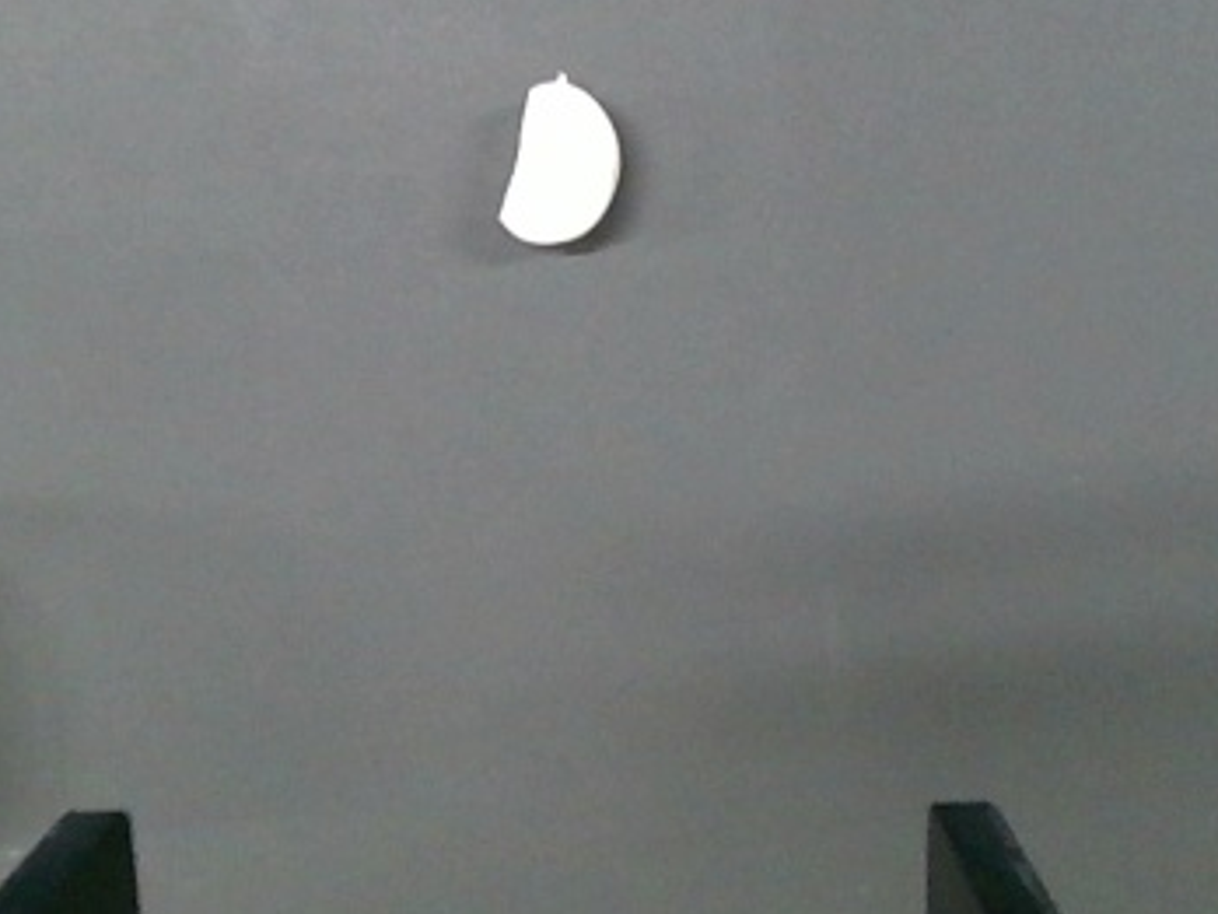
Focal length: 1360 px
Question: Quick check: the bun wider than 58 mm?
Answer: no

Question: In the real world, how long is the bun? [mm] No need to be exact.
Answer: 65 mm

